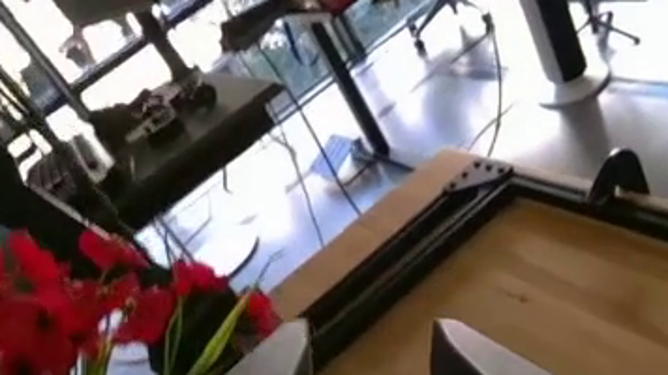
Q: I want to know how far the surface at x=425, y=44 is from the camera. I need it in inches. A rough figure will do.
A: about 151in
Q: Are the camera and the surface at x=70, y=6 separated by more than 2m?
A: no
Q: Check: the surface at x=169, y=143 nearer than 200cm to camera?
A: yes
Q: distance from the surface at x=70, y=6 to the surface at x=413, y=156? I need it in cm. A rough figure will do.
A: about 189cm
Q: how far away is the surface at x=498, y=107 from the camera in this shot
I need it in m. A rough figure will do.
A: about 2.74m
